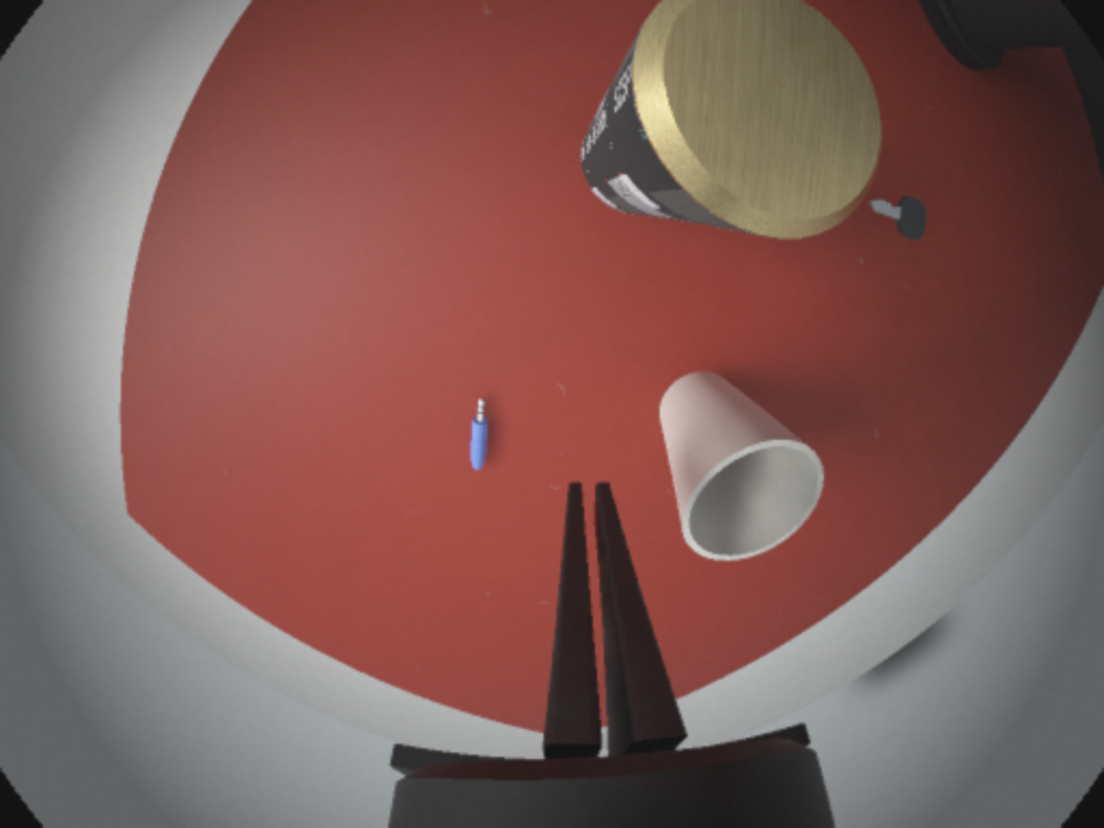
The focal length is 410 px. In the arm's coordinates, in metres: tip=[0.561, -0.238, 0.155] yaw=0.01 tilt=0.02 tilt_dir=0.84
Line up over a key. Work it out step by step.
Key: pixel (904, 216)
Going straight down, the gripper lands at: (575, 386)
Error right in the picture ≈ 0.200 m
Error up in the picture ≈ 0.117 m
Picture right, in the arm's axes = (cos(yaw), sin(yaw)) = (cos(0.01), sin(0.01)) = (1.000, 0.010)
Picture up, in the arm's axes = (-sin(yaw), cos(yaw)) = (-0.010, 1.000)
Move = error right × picture right + error up × picture up = 0.200 × (1.000, 0.010) + 0.117 × (-0.010, 1.000) = (0.199, 0.119) m
Target = tip + move = (0.561, -0.238) + (0.199, 0.119) = (0.760, -0.119) m
Length of the move = √(0.199² + 0.119²) = 0.232 m
Lined up already (within 0.02 m)? 0.232 ≥ 0.02, so no
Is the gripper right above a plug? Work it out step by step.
Plug: pixel (479, 436)
Going straight down, the gripper lands at: (575, 386)
Error right in the picture ≈ -0.053 m
Error up in the picture ≈ -0.025 m
Picture right, in the arm's axes = (cos(yaw), sin(yaw)) = (cos(0.01), sin(0.01)) = (1.000, 0.010)
Picture up, in the arm's axes = (-sin(yaw), cos(yaw)) = (-0.010, 1.000)
Move = error right × picture right + error up × picture up = -0.053 × (1.000, 0.010) + (-0.025) × (-0.010, 1.000) = (-0.053, -0.026) m
Target = tip + move = (0.561, -0.238) + (-0.053, -0.026) = (0.508, -0.264) m
Length of the move = √((-0.053)² + (-0.026)²) = 0.059 m
Lined up (within 0.02 m)? 0.059 ≥ 0.02, so no
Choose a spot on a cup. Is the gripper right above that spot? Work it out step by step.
Cup: pixel (744, 488)
Going straight down, the gripper lands at: (575, 386)
Error right in the picture ≈ 0.087 m
Error up in the picture ≈ -0.035 m
Picture right, in the arm's axes = (cos(yaw), sin(yaw)) = (cos(0.01), sin(0.01)) = (1.000, 0.010)
Picture up, in the arm's axes = (-sin(yaw), cos(yaw)) = (-0.010, 1.000)
Move = error right × picture right + error up × picture up = 0.087 × (1.000, 0.010) + (-0.035) × (-0.010, 1.000) = (0.087, -0.034) m
Target = tip + move = (0.561, -0.238) + (0.087, -0.034) = (0.648, -0.272) m
Length of the move = √(0.087² + (-0.034)²) = 0.093 m
Lined up (within 0.02 m)? 0.093 ≥ 0.02, so no
